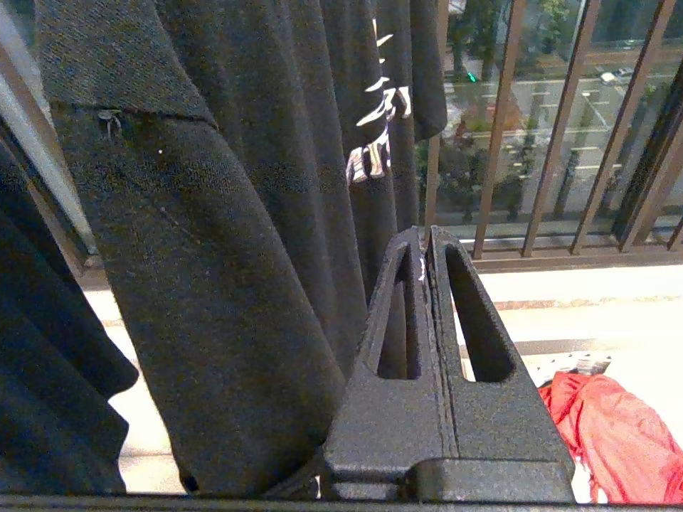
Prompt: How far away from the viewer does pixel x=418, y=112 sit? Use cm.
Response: 55.2 centimeters.

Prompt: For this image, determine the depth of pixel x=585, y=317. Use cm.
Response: 127.6 centimeters.

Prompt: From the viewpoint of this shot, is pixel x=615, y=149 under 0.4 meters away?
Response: No.

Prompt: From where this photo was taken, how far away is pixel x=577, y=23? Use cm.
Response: 82.1 centimeters.

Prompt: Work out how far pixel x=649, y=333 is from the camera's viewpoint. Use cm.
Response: 131.3 centimeters.

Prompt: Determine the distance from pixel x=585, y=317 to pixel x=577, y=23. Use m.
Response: 0.809 meters.

